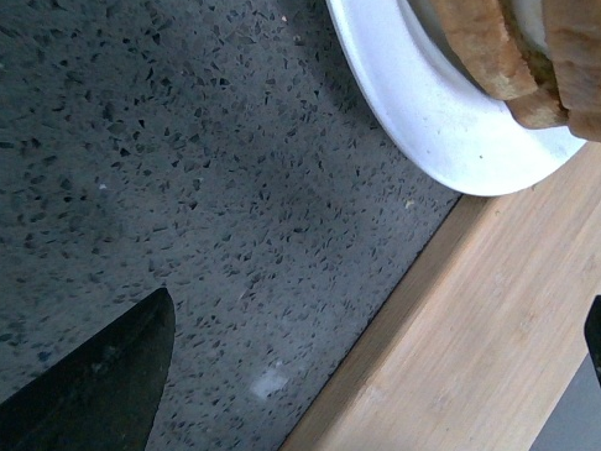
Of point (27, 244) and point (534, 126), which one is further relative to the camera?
point (534, 126)

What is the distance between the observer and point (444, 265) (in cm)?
19.5

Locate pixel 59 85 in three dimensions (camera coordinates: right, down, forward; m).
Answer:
(-0.049, -0.029, 0.103)

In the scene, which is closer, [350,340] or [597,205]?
[350,340]

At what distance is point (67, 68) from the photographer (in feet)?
0.339

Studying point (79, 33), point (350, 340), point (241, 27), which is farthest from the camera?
point (350, 340)

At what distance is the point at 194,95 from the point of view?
4.81 inches

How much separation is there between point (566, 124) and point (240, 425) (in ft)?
0.494

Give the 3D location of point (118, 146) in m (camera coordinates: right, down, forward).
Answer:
(-0.041, -0.018, 0.115)

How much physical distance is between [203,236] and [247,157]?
25 millimetres

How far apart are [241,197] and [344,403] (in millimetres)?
94

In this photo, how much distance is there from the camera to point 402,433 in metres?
0.214

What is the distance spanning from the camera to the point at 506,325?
24.5cm

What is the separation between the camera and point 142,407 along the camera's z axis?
0.296 ft

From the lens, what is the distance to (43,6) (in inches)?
3.82

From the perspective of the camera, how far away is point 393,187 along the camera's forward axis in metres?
0.180

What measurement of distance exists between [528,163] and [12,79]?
158 millimetres

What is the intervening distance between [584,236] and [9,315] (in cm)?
27.5

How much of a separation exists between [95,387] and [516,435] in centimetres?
31.3

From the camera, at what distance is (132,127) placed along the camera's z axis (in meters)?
0.115

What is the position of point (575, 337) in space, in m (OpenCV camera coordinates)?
(0.186, 0.076, 0.321)

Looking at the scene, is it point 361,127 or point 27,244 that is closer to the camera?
point 27,244

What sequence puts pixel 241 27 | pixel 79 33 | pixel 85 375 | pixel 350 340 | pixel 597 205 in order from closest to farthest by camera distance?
pixel 85 375 < pixel 79 33 < pixel 241 27 < pixel 350 340 < pixel 597 205
